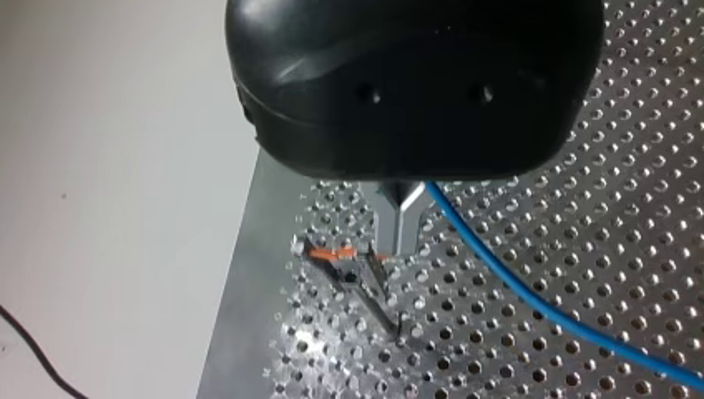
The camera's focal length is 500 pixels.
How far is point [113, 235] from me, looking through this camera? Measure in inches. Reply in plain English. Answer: Measured from the camera, point [113, 235] is 17.4 inches away.
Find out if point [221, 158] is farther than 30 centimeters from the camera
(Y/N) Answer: Y
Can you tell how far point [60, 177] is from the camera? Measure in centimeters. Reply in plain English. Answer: The range from the camera to point [60, 177] is 48.4 centimeters.
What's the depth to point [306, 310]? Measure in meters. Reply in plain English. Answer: Seen from the camera, point [306, 310] lies at a depth of 0.374 meters.
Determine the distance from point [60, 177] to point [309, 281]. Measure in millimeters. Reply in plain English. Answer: The 3D distance between point [60, 177] and point [309, 281] comes to 280 millimeters.
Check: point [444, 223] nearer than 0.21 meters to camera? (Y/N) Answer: N
